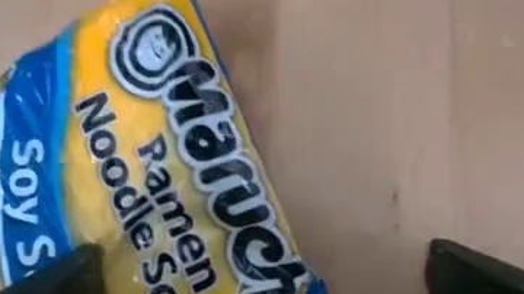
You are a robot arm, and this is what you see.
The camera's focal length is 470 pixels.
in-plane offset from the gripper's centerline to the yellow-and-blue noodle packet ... 3.9 centimeters to the left, 2.8 centimeters up
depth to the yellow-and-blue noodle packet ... 10.7 centimeters
